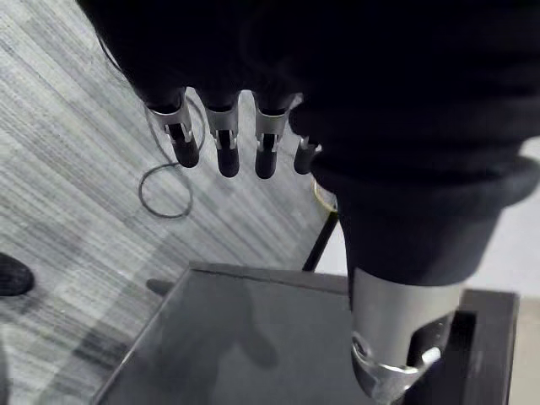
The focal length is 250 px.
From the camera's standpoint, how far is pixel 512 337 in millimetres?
117

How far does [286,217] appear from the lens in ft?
2.852

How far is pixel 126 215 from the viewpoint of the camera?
1.897 feet

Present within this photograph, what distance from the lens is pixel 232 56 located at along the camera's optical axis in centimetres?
6.4

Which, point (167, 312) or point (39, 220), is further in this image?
point (39, 220)

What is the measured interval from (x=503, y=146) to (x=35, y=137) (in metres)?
0.684

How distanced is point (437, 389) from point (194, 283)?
33.5 cm

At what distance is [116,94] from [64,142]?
0.499 feet

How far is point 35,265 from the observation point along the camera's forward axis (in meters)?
0.481

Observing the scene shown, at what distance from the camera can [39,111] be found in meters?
0.491

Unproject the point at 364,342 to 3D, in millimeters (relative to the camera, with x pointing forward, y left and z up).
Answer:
(70, -24, -36)

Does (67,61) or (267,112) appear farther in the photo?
(67,61)

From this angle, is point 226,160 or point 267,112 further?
point 226,160

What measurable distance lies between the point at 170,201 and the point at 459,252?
662 millimetres

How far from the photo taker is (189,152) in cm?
15.5

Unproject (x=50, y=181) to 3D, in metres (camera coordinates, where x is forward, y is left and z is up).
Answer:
(0.499, 0.446, 0.057)

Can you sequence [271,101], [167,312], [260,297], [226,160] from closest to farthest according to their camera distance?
[271,101] → [226,160] → [260,297] → [167,312]

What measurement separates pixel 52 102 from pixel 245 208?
19.22 inches

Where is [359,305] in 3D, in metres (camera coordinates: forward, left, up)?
(0.069, -0.022, -0.026)

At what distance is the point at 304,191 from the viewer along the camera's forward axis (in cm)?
92.6

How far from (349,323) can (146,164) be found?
593mm

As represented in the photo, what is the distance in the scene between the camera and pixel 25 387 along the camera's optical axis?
0.457 metres

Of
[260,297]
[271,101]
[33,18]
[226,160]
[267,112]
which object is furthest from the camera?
[33,18]
